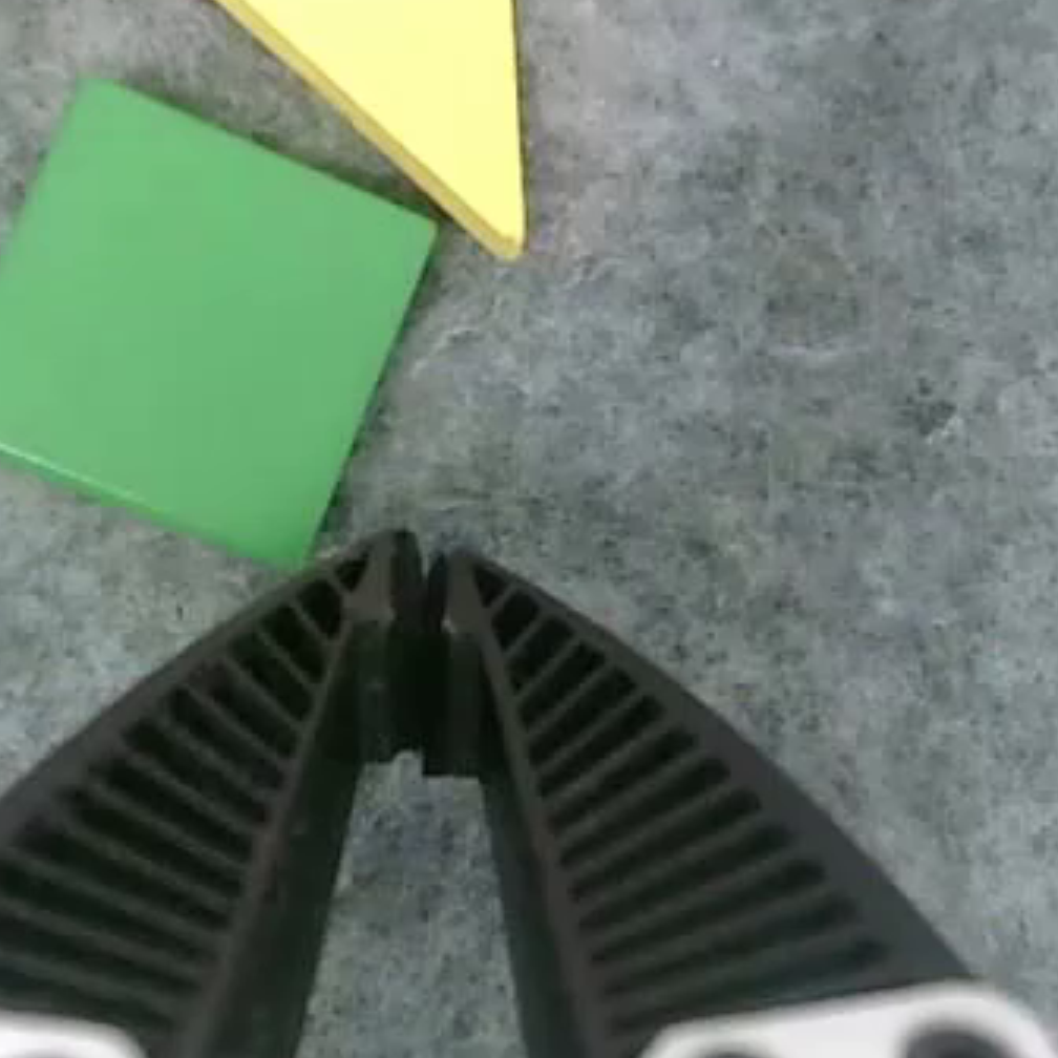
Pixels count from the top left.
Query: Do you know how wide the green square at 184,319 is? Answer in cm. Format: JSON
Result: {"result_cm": 3}
